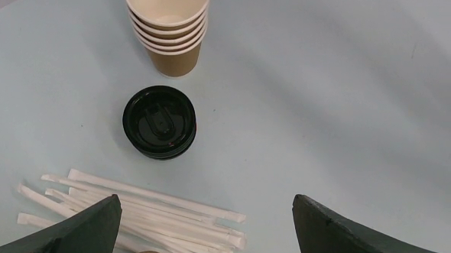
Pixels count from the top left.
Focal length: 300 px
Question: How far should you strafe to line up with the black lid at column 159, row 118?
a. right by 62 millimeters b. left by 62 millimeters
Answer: b

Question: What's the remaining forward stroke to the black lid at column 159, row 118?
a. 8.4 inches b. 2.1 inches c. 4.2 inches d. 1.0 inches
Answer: a

